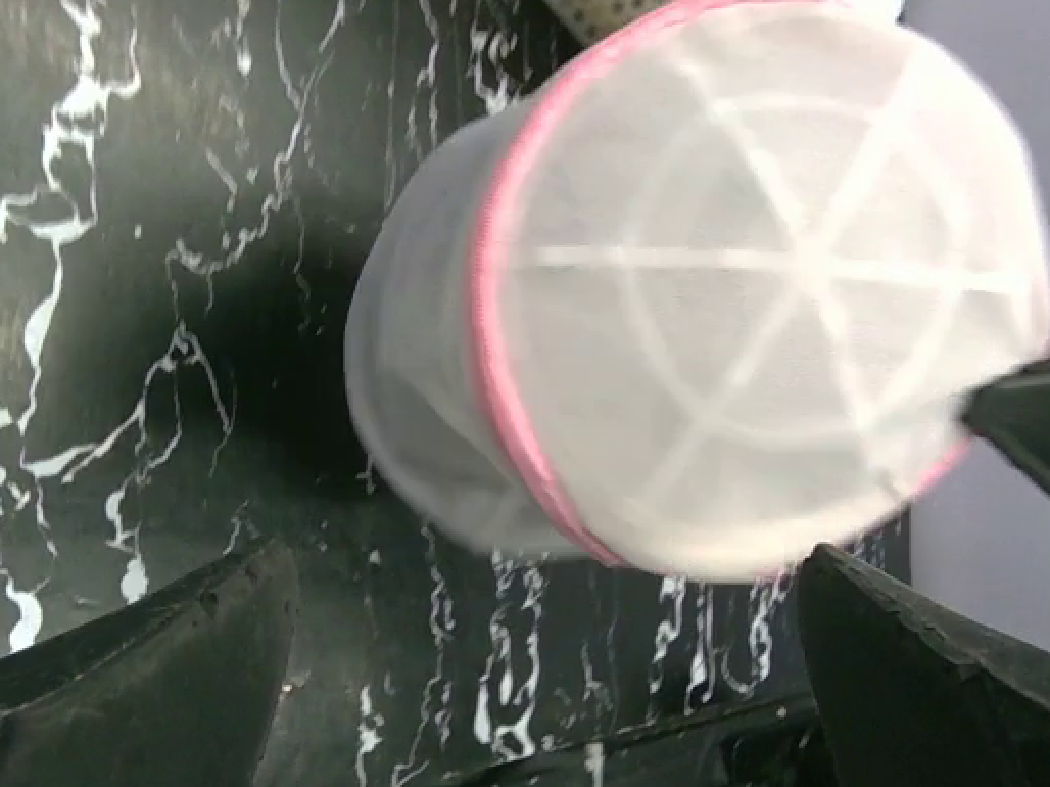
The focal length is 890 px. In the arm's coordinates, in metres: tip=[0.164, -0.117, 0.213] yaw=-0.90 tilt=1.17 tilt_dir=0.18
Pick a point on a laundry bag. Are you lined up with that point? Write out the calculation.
Laundry bag: pixel (703, 285)
Going straight down, the gripper lands at: (80, 529)
Gap right in the picture ≈ 0.065 m
Gap up in the picture ≈ 0.059 m
Picture right, in the arm's axes = (cos(yaw), sin(yaw)) = (cos(-0.90), sin(-0.90)) = (0.622, -0.783)
Picture up, in the arm's axes = (-sin(yaw), cos(yaw)) = (0.783, 0.622)
Move = gap right · picture right + gap up · picture up = 0.065 · (0.622, -0.783) + 0.059 · (0.783, 0.622) = (0.087, -0.014) m
Target = tip + move = (0.164, -0.117) + (0.087, -0.014) = (0.251, -0.131) m
Length of the move = √(0.087² + (-0.014)²) = 0.088 m
Lined up (within 0.02 m)? 0.088 ≥ 0.02, so no
